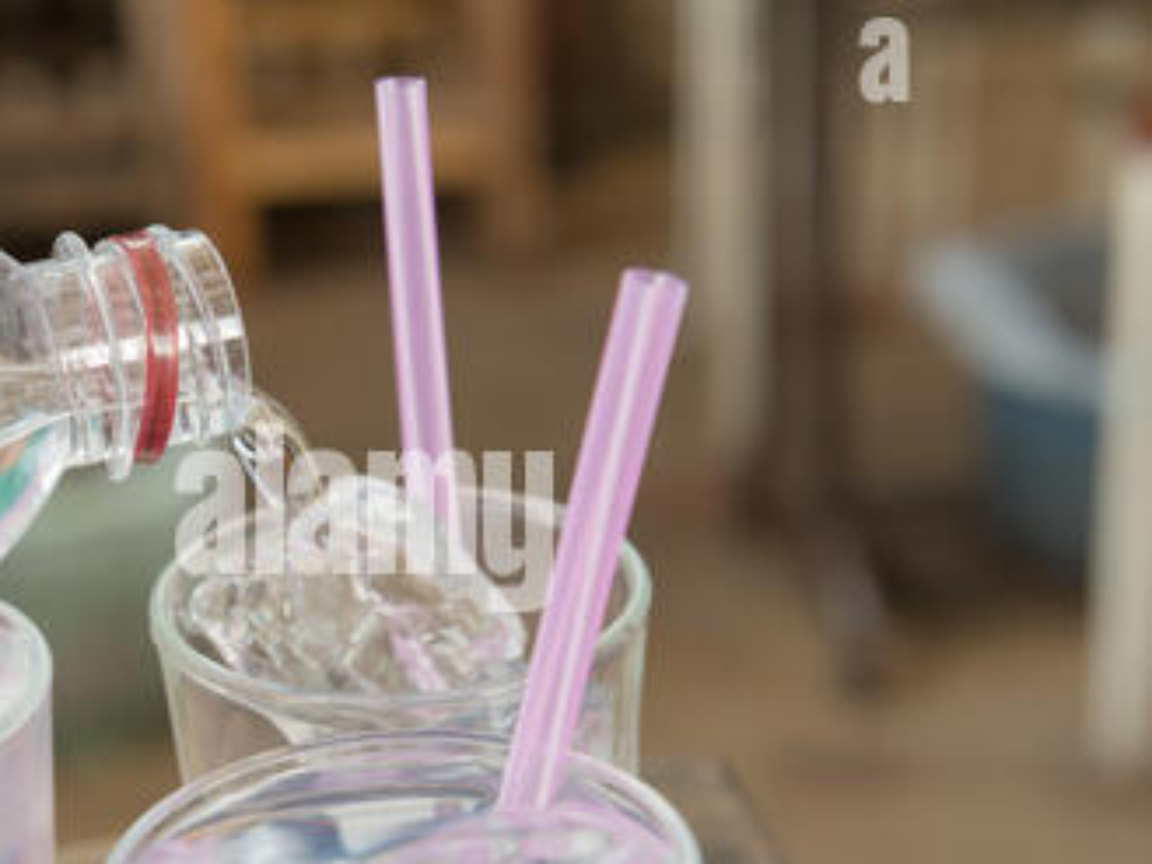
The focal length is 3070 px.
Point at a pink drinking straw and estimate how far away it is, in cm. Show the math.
Position in the image: (590, 529)
Edges: (526, 809), (660, 278)
Apparent span = sqrt((660 - 526)^2 + (809 - 278)^2) = 548 px
Physical span ≈ 6.7 cm
Distance = focal length * physical span / apparent span = 3070 * 6.7 / 548 = 37.5 cm
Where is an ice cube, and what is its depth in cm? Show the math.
Position in the image: (362, 603)
Edges: (190, 596), (519, 617)
Apparent span = sqrt((519 - 190)^2 + (617 - 596)^2) = 330 px
Physical span ≈ 4.9 cm
Distance = focal length * physical span / apparent span = 3070 * 4.9 / 330 = 45.6 cm
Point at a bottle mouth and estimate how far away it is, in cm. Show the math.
Position in the image: (162, 341)
Edges: (141, 232), (183, 438)
Apparent span = sqrt((183 - 141)^2 + (438 - 232)^2) = 210 px
Physical span ≈ 2.9 cm
Distance = focal length * physical span / apparent span = 3070 * 2.9 / 210 = 42.4 cm
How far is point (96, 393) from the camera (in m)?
0.429
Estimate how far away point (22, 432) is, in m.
0.437
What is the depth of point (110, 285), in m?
0.421
